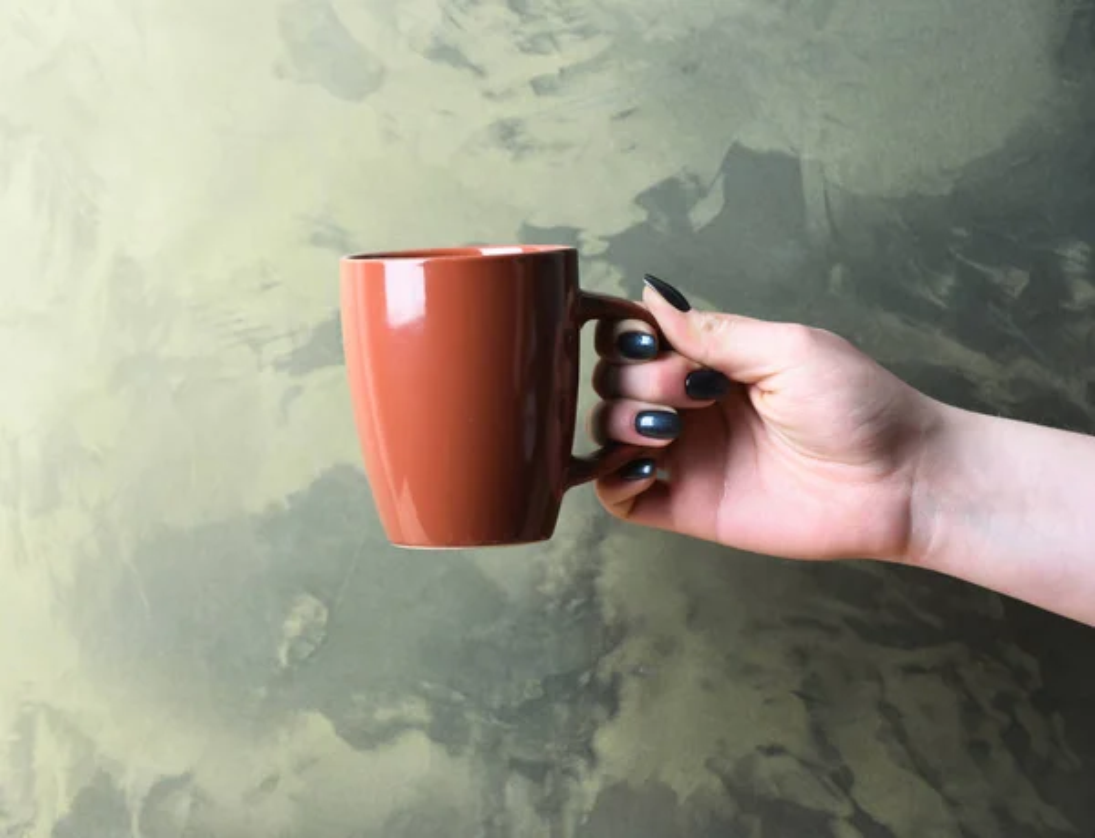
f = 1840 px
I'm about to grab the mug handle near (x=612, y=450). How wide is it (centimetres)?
The mug handle near (x=612, y=450): about 3.1 cm.
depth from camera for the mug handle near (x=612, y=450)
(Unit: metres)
Roughly 0.689 m from the viewpoint.
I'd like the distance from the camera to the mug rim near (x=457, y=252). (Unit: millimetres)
Roughly 687 mm.
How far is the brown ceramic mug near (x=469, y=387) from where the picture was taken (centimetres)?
Its depth is about 62.9 cm.
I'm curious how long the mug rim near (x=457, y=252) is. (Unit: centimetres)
8.7 cm.
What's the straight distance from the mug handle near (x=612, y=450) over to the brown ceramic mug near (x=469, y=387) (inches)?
About 3.2 in, straight-line.
